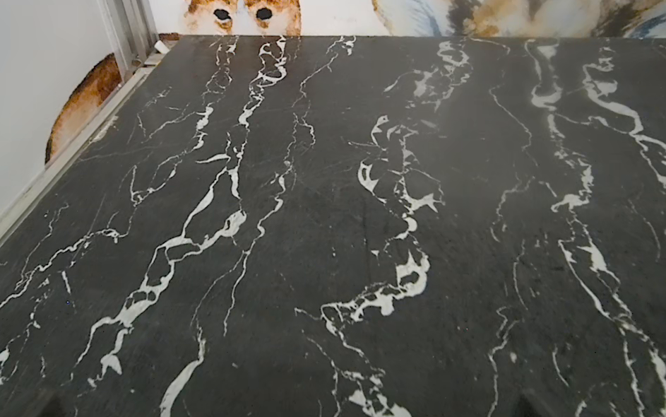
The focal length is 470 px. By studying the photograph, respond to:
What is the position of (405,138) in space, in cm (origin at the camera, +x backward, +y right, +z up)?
(-33.1, 4.8, 4.7)

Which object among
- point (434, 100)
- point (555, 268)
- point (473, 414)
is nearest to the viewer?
point (473, 414)

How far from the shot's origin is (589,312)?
0.768ft

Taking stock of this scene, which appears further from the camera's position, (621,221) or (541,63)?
(541,63)

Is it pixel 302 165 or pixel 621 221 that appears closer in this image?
pixel 621 221

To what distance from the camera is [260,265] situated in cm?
26.0

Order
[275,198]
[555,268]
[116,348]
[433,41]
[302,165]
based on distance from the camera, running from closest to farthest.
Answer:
[116,348]
[555,268]
[275,198]
[302,165]
[433,41]

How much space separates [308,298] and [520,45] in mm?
297

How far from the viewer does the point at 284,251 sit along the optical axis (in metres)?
0.266

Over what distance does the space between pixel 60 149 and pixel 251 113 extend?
20.2cm

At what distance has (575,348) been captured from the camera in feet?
0.729

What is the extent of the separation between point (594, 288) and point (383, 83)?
209mm

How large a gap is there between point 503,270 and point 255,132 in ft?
0.620

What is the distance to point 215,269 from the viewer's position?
0.849 feet

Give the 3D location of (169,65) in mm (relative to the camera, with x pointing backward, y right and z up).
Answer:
(-424, -155, 127)

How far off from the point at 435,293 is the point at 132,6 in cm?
42.3

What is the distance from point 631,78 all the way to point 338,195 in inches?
9.61

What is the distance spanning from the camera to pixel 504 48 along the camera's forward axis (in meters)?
0.411

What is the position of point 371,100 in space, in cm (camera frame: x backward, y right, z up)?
(-36.5, 2.8, 8.0)

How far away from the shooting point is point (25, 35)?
1.188ft

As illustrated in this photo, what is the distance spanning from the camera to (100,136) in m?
0.348

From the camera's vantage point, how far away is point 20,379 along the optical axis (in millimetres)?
219

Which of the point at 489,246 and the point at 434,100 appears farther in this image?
the point at 434,100
